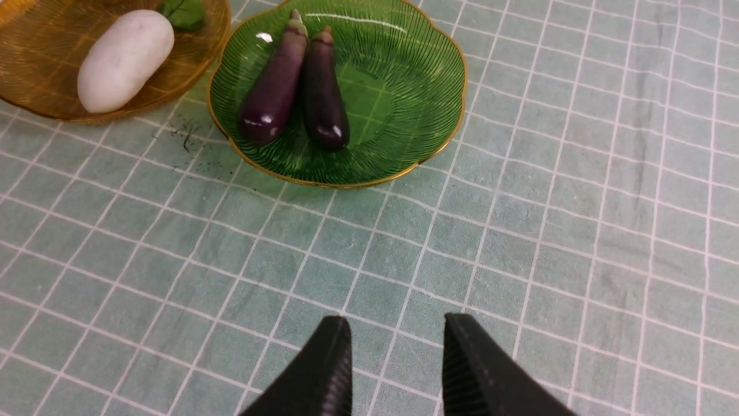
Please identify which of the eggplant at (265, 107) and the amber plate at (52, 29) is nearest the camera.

the eggplant

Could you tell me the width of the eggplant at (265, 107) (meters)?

~0.04 meters

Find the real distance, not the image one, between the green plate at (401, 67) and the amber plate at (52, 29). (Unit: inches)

~15 inches

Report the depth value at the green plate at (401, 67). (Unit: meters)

~0.56 meters

